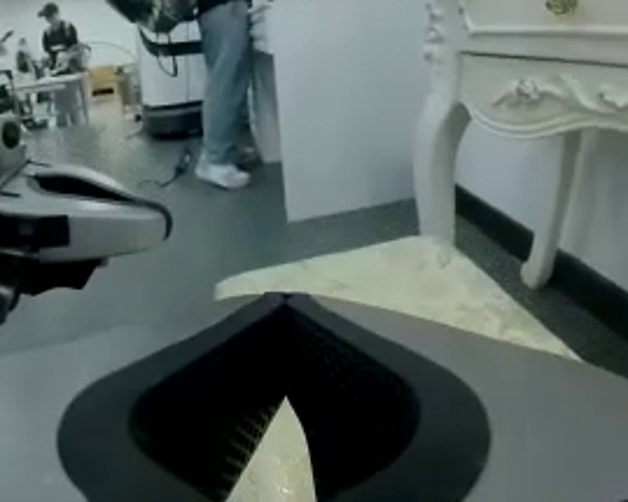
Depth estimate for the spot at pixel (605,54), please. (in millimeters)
236
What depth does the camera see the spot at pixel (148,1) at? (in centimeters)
117.4
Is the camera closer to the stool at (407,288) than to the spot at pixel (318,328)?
No
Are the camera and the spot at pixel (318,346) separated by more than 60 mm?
Yes
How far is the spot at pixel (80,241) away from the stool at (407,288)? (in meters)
0.268
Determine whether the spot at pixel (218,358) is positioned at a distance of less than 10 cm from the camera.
Yes
